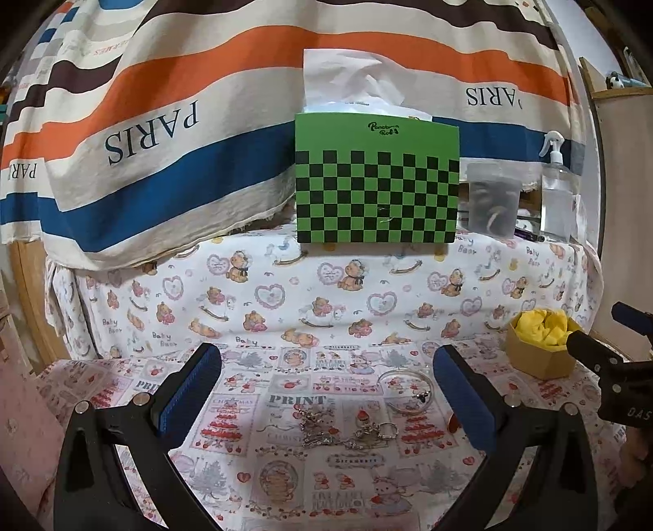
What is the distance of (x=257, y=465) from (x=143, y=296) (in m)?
0.273

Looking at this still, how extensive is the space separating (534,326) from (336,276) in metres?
0.303

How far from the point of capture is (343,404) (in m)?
0.212

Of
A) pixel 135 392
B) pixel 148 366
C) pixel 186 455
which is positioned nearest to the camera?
pixel 186 455

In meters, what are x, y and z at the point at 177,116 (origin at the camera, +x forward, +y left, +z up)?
(0.210, 0.169, 0.179)

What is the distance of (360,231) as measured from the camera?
24.8 centimetres

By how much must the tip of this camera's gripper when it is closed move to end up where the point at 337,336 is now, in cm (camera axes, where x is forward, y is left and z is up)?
(18.3, -1.7, -4.7)

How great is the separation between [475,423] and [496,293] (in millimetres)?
309

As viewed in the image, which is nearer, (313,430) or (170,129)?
(313,430)

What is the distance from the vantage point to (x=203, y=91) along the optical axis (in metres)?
0.204

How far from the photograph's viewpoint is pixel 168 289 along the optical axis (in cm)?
28.0

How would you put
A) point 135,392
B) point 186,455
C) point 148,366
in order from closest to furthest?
point 186,455 → point 135,392 → point 148,366

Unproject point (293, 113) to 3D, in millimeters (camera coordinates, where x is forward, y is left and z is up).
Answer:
(265, 39, 197)

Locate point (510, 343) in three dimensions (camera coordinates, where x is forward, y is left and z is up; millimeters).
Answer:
(256, -246, -94)

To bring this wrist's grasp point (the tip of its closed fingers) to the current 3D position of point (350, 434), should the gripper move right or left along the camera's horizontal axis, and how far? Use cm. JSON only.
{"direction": "right", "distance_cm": 2.2}

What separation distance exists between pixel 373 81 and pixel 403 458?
1.318 feet

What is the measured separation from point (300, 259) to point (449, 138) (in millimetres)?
213

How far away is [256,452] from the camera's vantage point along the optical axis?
0.156m

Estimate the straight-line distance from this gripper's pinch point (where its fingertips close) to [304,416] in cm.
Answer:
11.6

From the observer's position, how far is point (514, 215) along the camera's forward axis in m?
0.283

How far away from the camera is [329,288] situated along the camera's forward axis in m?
0.285

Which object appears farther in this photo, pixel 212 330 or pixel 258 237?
pixel 212 330

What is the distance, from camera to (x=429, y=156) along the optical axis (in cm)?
22.1

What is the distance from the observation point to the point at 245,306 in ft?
0.958

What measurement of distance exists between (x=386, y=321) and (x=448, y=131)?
9.29 inches

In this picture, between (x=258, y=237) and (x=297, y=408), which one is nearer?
(x=297, y=408)

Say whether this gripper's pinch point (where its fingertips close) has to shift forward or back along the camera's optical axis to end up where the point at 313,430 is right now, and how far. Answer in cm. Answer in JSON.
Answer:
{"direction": "forward", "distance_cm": 5.2}
